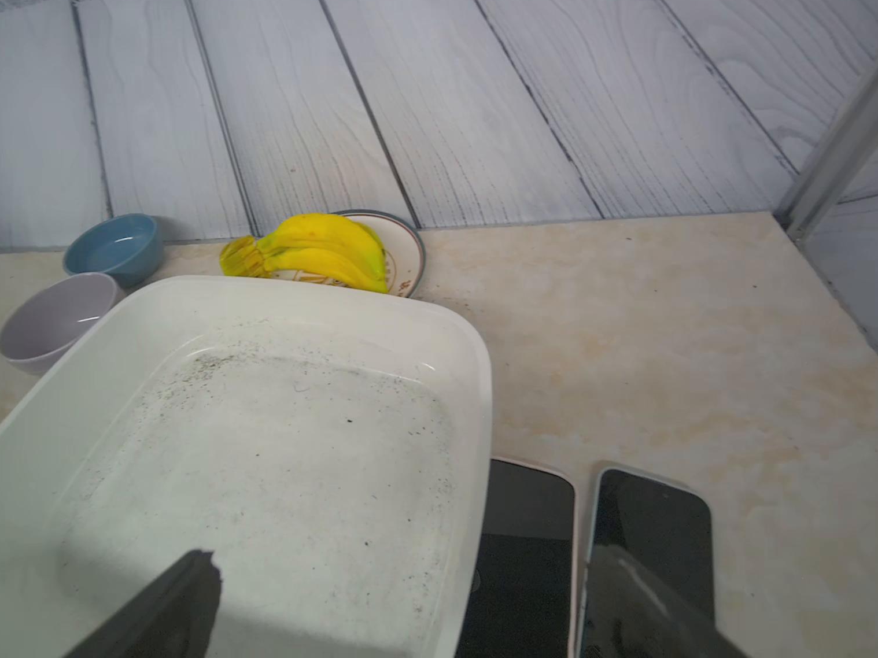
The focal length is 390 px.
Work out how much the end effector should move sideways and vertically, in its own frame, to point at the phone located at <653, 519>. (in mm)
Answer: Right by 166 mm, then down by 137 mm.
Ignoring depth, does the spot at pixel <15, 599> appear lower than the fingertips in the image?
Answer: Yes.
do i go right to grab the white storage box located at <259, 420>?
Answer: No.
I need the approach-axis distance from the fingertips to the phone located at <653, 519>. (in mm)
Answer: 120 mm.
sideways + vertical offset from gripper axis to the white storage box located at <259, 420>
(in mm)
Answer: Left by 132 mm, then down by 135 mm.
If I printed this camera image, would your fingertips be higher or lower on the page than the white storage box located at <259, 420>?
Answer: Lower.
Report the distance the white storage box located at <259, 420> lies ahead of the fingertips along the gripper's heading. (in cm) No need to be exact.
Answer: 21 cm.
